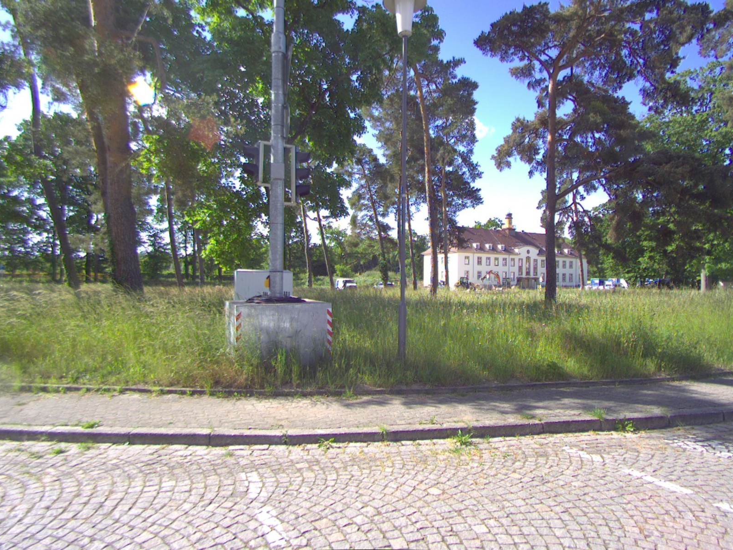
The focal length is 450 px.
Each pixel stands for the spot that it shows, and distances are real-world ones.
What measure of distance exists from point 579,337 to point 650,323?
1878mm

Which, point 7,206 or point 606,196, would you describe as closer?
point 7,206

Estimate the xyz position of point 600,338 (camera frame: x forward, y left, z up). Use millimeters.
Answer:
(7381, -3878, -1012)

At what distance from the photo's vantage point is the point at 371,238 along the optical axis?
63586 millimetres

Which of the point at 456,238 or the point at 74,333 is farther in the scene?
the point at 456,238

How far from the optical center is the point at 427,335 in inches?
293

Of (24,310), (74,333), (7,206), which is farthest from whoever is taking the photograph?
(7,206)

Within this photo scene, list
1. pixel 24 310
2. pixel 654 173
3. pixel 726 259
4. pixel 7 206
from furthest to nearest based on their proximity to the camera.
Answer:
pixel 726 259 > pixel 7 206 > pixel 654 173 > pixel 24 310

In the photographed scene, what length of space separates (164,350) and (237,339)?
4.15 ft

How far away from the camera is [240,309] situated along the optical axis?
20.8 feet

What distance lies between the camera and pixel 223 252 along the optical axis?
67.9ft

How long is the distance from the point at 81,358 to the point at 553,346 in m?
7.14

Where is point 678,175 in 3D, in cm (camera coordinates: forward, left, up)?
(1363, -956, 292)

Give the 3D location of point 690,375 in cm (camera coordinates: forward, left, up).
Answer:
(713, -521, -155)

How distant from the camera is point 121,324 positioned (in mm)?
7370

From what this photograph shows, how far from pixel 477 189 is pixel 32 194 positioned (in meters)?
75.8

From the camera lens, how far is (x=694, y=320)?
8.70 metres

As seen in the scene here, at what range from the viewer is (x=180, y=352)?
6432mm

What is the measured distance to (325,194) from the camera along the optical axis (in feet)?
69.2

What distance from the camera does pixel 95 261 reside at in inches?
3117

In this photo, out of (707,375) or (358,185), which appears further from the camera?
(358,185)

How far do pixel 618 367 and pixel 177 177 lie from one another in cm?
932

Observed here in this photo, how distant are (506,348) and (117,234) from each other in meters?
9.81
